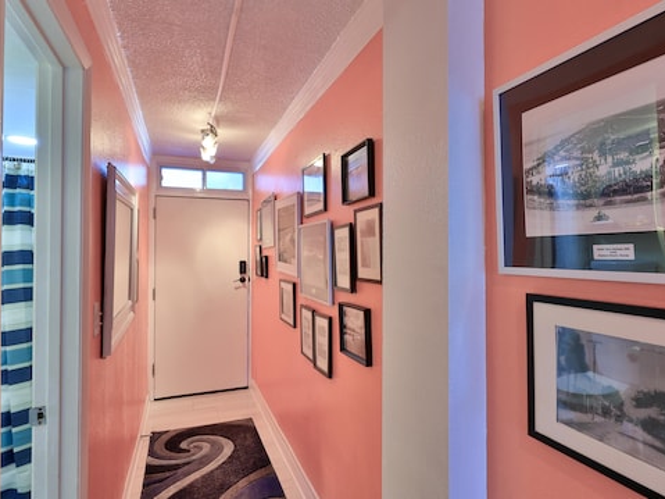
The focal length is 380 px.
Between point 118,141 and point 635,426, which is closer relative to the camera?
point 635,426

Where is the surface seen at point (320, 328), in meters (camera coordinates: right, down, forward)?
(-0.06, 0.42, 2.01)

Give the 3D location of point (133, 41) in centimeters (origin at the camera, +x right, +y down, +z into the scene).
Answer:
(-88, -93, 170)

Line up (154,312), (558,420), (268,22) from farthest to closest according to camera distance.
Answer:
(154,312) → (268,22) → (558,420)

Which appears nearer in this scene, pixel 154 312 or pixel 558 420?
pixel 558 420

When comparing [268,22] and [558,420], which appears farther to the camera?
[268,22]

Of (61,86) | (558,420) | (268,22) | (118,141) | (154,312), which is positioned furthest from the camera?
(154,312)

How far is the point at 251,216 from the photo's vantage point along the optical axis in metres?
4.01

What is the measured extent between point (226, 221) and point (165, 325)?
1.19 m

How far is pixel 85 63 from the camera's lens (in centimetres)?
126

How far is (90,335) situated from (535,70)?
1581mm

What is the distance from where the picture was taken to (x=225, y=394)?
3.90 metres

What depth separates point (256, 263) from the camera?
376 cm

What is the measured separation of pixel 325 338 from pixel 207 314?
2345mm

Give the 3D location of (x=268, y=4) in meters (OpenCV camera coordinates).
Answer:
(-0.24, -0.92, 1.43)

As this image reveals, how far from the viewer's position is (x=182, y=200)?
382cm

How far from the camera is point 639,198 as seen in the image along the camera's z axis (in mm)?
633

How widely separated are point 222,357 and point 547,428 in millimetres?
3600

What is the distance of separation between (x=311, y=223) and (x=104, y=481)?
4.99 ft

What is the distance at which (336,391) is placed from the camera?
185 cm

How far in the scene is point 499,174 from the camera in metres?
0.90

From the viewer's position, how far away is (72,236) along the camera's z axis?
4.13ft

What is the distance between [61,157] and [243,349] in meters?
3.08
